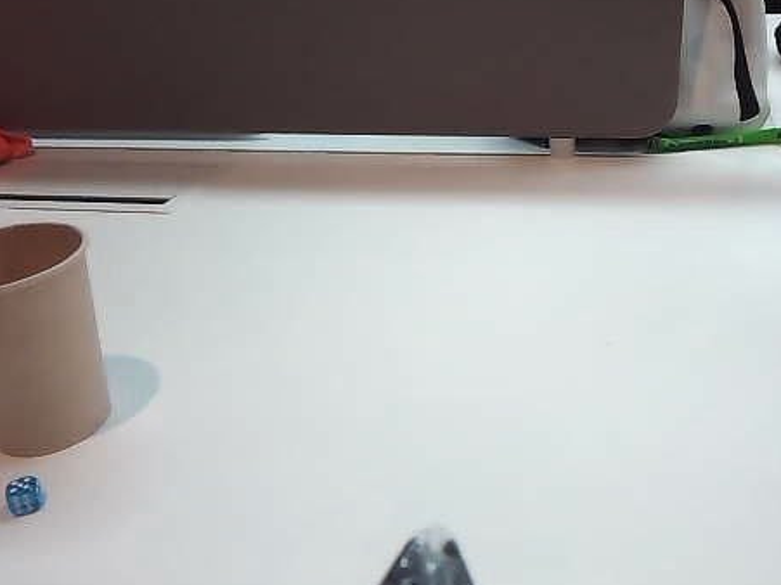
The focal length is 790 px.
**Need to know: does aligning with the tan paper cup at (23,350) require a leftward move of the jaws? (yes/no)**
Yes.

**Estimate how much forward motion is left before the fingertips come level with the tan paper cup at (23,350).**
Roughly 20.2cm.

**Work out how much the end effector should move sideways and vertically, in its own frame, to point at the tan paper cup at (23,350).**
20.6cm left, 14.2cm down.

